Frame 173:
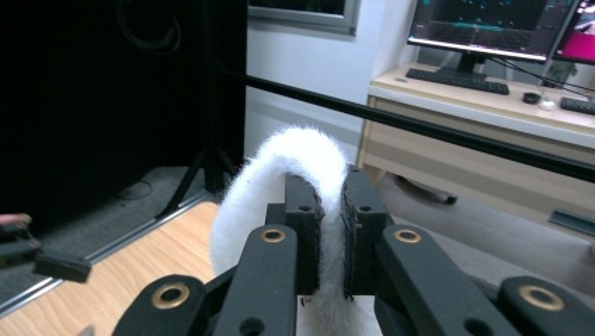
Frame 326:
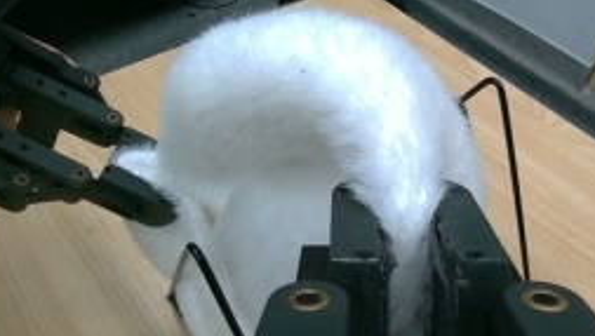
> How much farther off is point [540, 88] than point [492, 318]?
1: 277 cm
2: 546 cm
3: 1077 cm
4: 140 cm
4
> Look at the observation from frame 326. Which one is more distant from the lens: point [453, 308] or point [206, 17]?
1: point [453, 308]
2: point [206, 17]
2
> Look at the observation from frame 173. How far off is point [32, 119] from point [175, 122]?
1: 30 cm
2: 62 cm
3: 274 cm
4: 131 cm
2
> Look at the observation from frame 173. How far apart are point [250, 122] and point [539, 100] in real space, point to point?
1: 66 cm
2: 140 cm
2
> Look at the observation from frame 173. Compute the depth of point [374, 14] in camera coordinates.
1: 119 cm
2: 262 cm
1
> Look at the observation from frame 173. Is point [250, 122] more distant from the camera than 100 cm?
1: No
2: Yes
2
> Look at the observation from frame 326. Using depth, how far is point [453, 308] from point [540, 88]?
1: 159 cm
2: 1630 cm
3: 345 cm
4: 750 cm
1
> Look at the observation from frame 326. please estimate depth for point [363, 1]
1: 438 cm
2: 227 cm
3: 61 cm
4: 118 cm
3
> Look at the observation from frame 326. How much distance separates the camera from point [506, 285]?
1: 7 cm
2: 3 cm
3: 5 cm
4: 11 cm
1
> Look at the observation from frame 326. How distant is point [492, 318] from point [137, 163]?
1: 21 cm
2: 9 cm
1
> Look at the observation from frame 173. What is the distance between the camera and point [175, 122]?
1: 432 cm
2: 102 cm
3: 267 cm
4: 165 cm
4
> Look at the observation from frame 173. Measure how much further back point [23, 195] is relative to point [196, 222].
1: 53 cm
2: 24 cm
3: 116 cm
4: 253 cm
1
